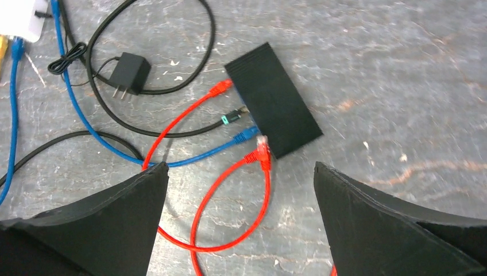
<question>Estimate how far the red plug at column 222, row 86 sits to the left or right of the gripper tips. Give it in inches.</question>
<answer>1.0 inches to the left</answer>
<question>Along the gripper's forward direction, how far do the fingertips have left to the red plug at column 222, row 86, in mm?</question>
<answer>180 millimetres</answer>
